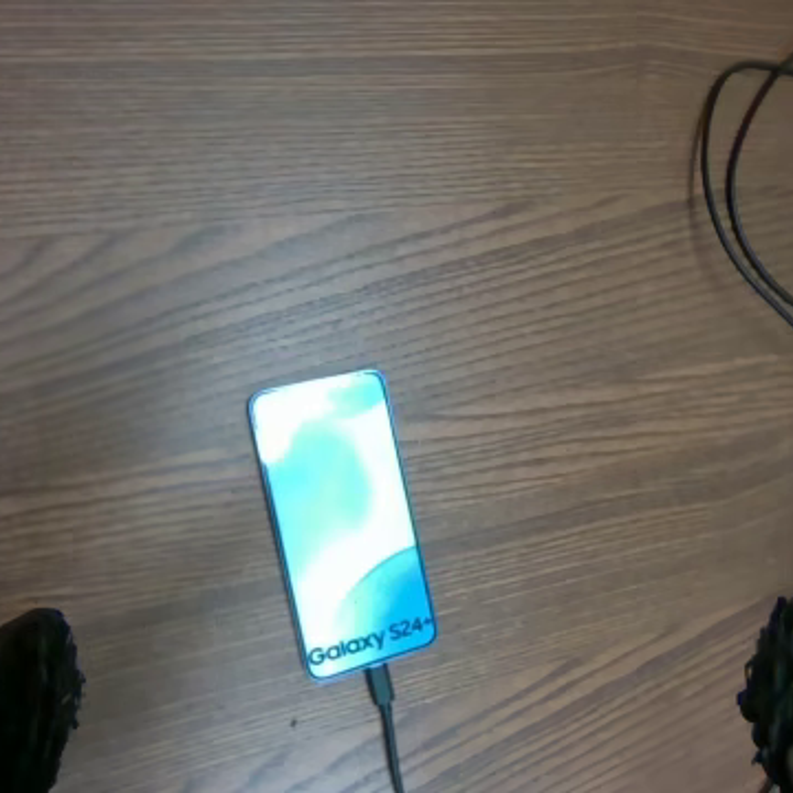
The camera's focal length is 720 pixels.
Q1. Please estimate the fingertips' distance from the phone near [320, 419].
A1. approx. 300 millimetres

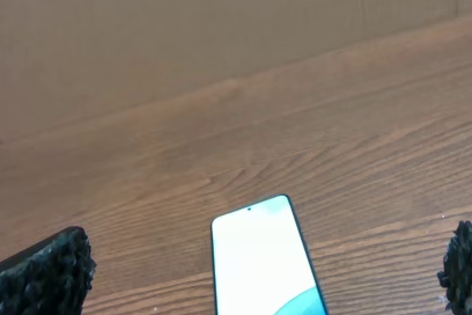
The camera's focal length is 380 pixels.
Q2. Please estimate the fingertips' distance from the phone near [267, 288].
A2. approx. 193 millimetres

